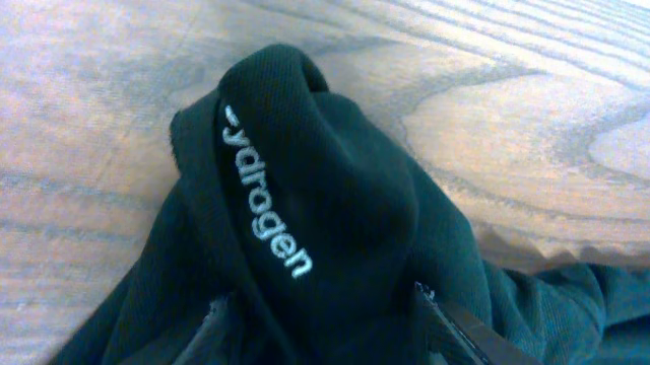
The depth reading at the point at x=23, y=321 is 9.3 cm.
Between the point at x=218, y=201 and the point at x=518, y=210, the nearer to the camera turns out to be the point at x=218, y=201.
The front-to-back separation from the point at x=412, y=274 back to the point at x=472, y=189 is 5.8 cm.
